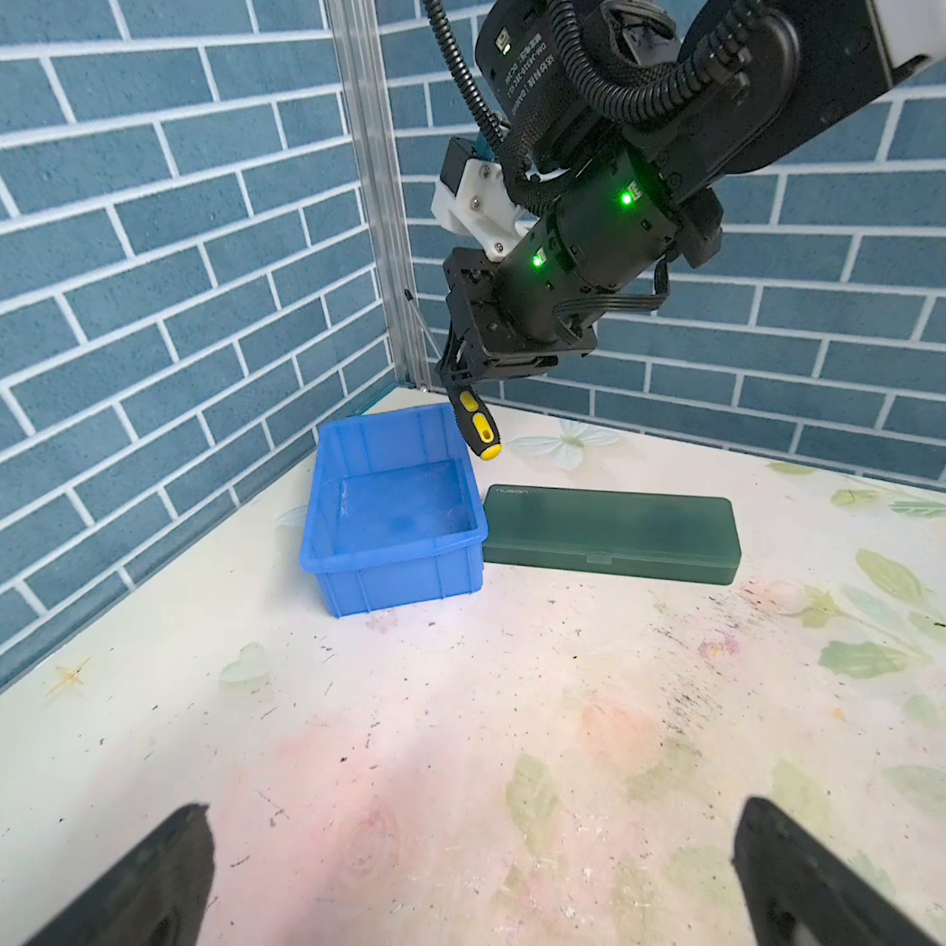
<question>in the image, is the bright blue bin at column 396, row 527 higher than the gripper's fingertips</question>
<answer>yes</answer>
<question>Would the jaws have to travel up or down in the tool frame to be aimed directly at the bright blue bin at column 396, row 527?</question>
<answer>down</answer>
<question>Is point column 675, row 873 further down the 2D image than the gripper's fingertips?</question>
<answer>yes</answer>
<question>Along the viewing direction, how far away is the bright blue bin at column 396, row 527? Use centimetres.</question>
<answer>46.7</answer>
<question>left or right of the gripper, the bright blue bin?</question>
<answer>left</answer>
